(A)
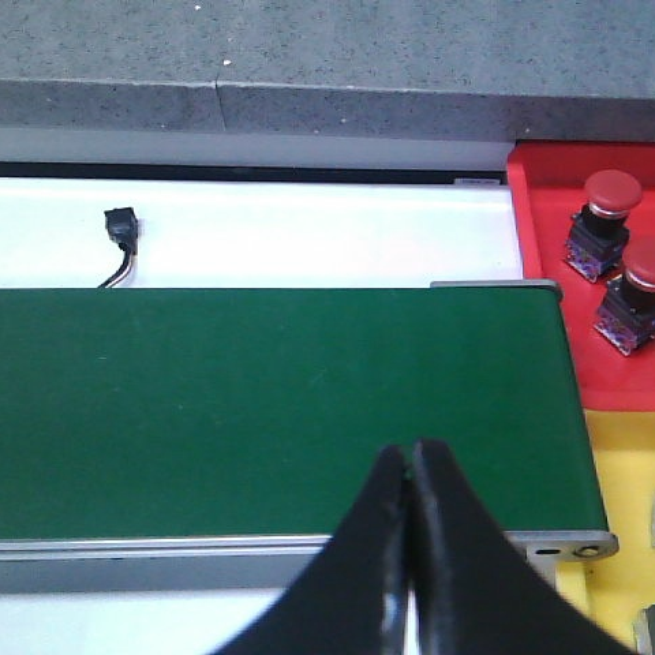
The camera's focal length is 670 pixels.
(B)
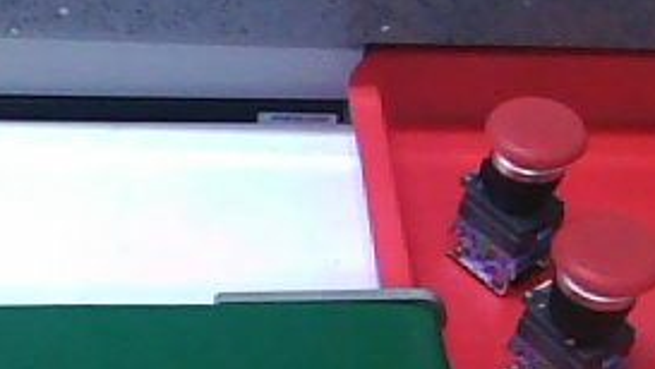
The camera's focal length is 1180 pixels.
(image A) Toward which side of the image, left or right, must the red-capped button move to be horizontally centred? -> Left.
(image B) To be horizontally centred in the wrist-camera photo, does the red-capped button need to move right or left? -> Left.
